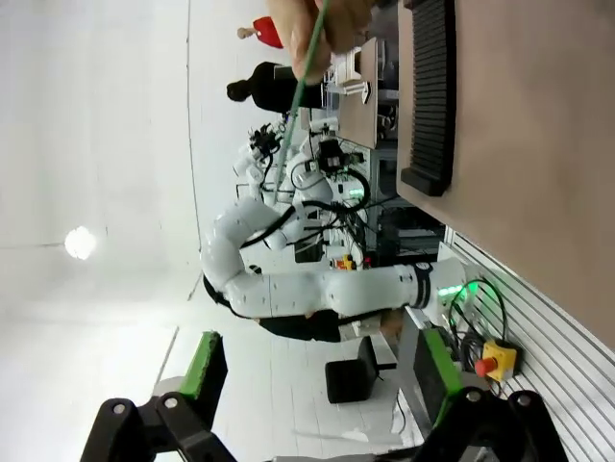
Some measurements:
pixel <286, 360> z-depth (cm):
359
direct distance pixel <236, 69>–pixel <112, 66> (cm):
178
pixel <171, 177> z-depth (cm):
480
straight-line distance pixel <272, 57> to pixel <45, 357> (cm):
486
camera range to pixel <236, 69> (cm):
424
